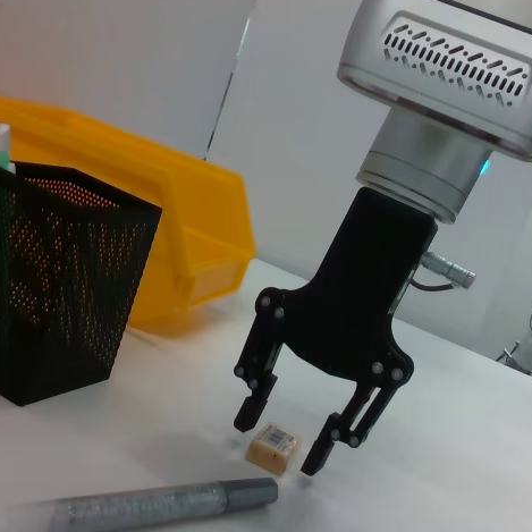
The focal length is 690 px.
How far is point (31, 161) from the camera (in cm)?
51.0
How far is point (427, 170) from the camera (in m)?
0.31
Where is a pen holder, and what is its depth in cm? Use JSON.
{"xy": [55, 243], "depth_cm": 33.9}
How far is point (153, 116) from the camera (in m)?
0.78
